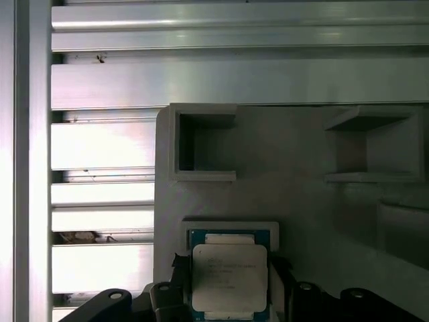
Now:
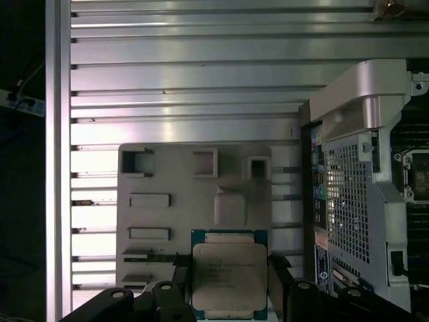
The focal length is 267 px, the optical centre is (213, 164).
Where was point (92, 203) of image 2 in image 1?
[98, 237]
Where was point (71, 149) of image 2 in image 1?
[51, 121]
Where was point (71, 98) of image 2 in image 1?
[52, 12]
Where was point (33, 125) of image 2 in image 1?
hidden
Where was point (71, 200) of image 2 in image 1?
[51, 232]
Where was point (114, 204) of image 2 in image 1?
[146, 241]
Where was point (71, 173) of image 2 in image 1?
[51, 172]
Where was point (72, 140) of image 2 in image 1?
[53, 101]
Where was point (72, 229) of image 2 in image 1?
[52, 294]
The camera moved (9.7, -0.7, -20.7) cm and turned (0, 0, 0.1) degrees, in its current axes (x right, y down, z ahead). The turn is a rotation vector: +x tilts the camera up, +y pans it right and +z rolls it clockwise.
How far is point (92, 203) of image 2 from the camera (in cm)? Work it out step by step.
In image 1: (98, 237)
Lens distortion: small
Corrected for the turn = (98, 237) rotated by (0, 0, -0.1) degrees = (98, 237)
Parallax in y = 237 - 203 = 34 px
Pixels from centre = 237 - 164 = 73 px
Depth = (focal length · move down - pixels from centre · move ahead) / parallax = (267 · (-0.7) - 73 · (-20.7)) / 34 = (-186.9 - (-1511.1)) / 34 = 1324.2 / 34 = 38.9 cm
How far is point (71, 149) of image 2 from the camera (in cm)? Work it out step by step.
In image 1: (51, 121)
Lens distortion: small
Corrected for the turn = (51, 121) rotated by (0, 0, -0.1) degrees = (51, 121)
Parallax in y = 121 - 149 = -28 px
Pixels from centre = 121 - 164 = -43 px
Depth = (focal length · move down - pixels from centre · move ahead) / parallax = (267 · (-0.7) - (-43) · (-20.7)) / (-28) = (-186.9 - 890.1) / (-28) = -1077 / (-28) = 38.5 cm
